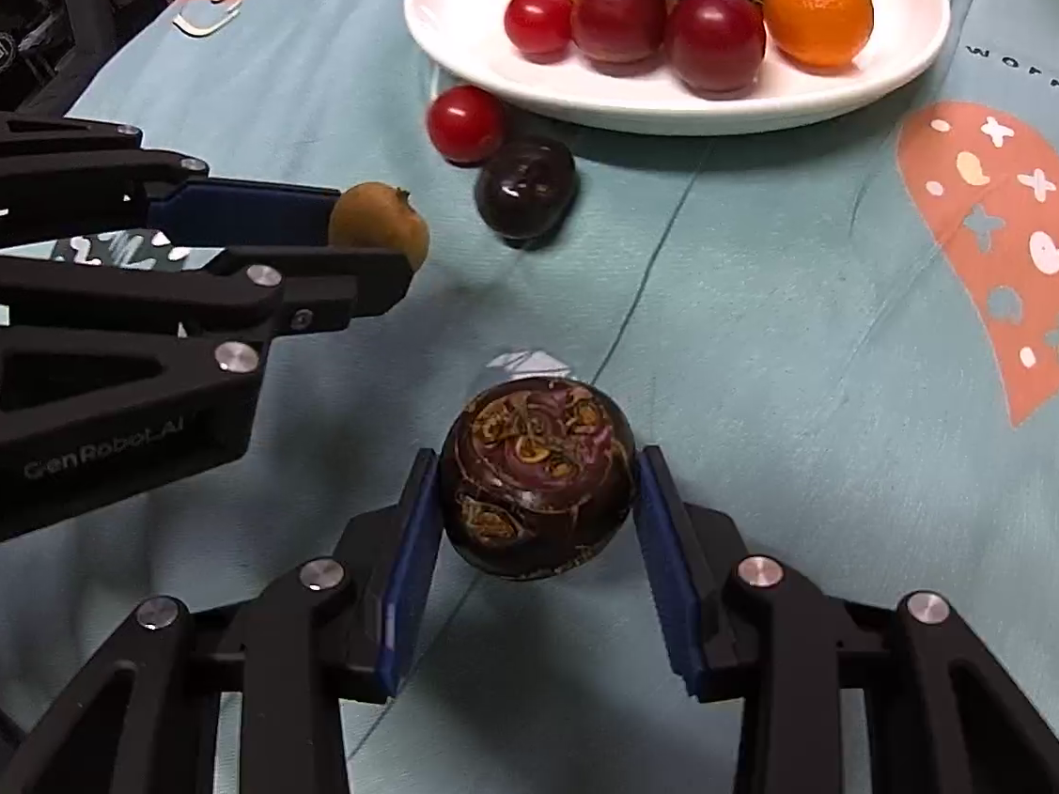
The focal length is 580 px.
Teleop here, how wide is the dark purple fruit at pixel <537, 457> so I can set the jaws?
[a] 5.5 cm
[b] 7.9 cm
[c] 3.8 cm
[c] 3.8 cm

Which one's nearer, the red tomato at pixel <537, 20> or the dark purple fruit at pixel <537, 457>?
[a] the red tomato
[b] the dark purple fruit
[b] the dark purple fruit

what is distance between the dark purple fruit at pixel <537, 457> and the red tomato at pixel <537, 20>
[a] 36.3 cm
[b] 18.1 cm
[b] 18.1 cm

